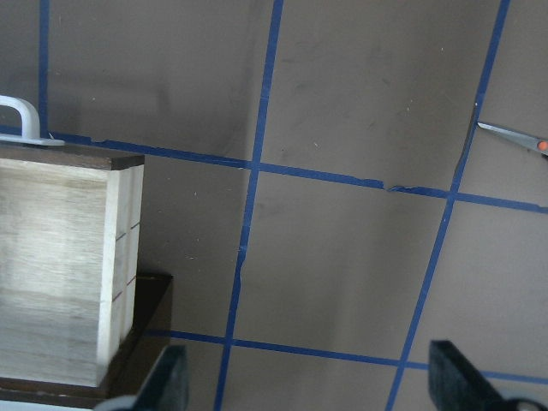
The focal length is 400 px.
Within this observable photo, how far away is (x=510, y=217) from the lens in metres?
0.486

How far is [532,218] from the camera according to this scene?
48.7 cm

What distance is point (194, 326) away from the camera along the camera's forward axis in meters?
0.523

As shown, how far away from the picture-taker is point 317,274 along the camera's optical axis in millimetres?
505

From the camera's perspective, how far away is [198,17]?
421 millimetres

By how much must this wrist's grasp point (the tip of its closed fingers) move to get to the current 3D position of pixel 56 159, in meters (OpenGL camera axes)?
(-0.169, 0.092, -0.125)

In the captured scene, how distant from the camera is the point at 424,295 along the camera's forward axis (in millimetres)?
514

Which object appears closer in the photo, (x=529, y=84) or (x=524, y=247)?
(x=529, y=84)

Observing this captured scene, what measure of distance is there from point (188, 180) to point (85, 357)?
0.213m

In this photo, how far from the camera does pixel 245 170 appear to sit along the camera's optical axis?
1.533 feet

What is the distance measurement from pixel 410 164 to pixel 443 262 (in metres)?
0.135

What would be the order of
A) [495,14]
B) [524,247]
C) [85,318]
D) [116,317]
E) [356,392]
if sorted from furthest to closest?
[356,392] > [524,247] > [495,14] > [85,318] > [116,317]

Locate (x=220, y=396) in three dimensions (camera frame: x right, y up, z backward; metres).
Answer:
(-0.076, -0.265, -0.554)

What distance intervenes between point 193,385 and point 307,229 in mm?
274

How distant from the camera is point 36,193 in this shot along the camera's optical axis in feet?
1.156

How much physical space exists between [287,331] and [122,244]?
0.911ft

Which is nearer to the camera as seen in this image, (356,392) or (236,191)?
(236,191)

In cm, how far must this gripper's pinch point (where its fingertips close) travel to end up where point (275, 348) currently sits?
39.6

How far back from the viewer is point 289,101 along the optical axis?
44.6cm

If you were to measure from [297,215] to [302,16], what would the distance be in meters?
0.221

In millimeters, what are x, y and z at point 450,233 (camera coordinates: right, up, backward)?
(217, -32, -491)

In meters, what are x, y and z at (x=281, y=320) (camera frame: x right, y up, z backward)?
(0.008, -0.149, -0.522)

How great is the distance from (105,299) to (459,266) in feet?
1.355

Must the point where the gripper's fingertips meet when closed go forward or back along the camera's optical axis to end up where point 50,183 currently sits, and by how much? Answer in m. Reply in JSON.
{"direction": "forward", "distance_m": 0.191}

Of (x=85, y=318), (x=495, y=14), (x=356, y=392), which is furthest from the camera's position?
(x=356, y=392)

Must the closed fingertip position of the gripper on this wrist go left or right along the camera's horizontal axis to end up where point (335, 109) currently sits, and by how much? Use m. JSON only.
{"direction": "right", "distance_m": 0.056}

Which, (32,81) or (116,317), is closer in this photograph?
(116,317)
